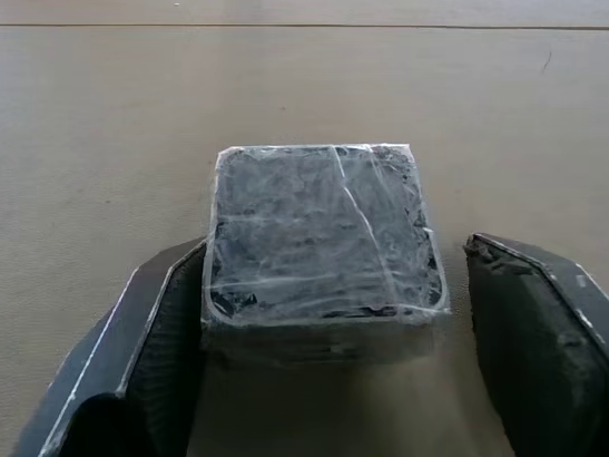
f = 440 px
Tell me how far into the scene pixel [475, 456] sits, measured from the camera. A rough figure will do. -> Roughly 8 cm from the viewpoint.
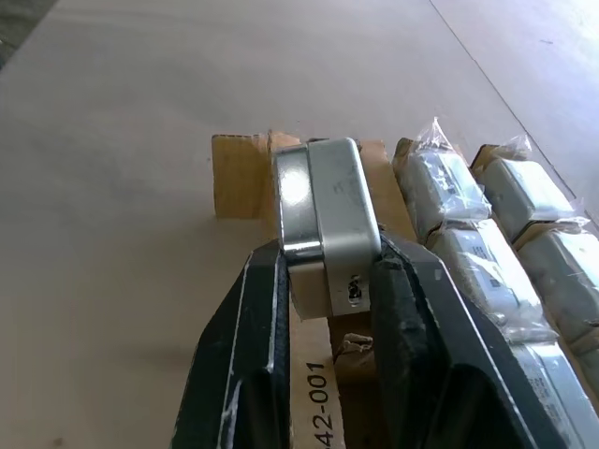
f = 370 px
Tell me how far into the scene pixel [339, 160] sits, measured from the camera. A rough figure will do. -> Roughly 10 cm from the viewpoint.
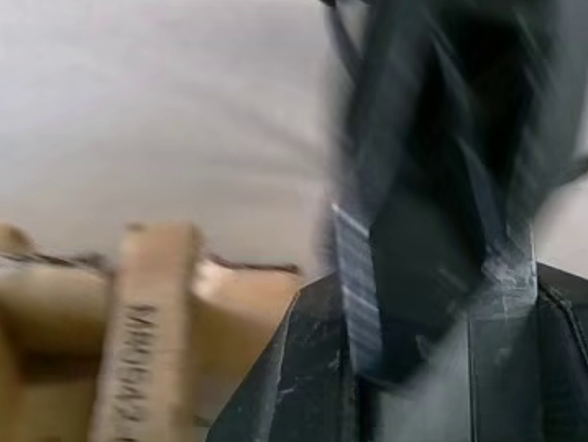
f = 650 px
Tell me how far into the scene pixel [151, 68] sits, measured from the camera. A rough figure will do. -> Roughly 24 cm from the viewpoint.
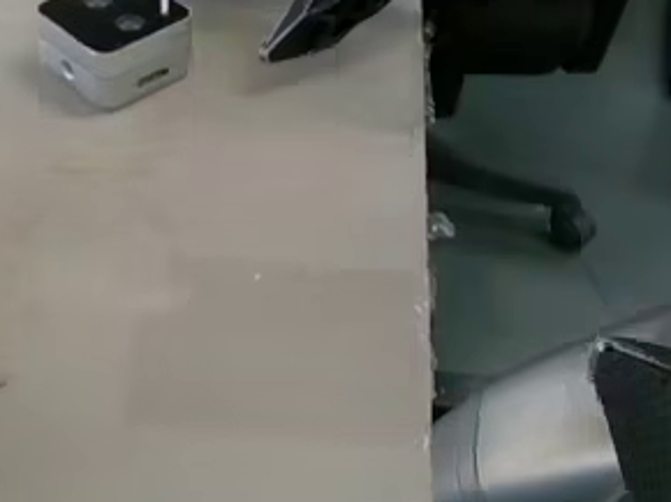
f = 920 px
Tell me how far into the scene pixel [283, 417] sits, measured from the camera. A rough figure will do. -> Roughly 21 cm from the viewpoint.
